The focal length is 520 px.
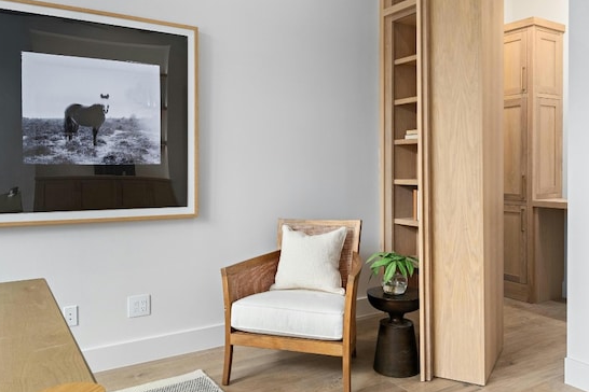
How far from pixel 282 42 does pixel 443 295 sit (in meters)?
1.83

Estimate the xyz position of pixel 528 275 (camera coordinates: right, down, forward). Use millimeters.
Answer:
(1850, 628, 4097)

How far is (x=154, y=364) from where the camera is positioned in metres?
2.90

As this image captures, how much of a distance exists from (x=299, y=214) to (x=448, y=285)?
3.69ft

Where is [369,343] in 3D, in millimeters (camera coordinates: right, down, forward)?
(463, 909, 3217)

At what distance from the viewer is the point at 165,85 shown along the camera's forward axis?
9.61 ft

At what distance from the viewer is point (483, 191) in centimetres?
255

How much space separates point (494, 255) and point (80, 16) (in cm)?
250

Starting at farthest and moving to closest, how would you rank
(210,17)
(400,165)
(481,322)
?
(400,165) → (210,17) → (481,322)

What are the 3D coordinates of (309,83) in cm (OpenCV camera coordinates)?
(10, -74, 343)

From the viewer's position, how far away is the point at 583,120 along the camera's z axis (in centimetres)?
246

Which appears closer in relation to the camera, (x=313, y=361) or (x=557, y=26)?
(x=313, y=361)

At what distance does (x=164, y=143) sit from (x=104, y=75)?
1.54 feet

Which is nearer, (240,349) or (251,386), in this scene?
(251,386)

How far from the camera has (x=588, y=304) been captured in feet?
8.04

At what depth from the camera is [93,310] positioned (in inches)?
110

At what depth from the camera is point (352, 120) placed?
11.9 feet

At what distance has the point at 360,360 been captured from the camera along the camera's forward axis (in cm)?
293

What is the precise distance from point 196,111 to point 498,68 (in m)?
1.70

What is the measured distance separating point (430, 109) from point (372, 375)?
1.41 m

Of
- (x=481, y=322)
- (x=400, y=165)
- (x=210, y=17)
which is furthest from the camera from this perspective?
(x=400, y=165)

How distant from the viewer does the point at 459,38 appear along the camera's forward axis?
2579mm
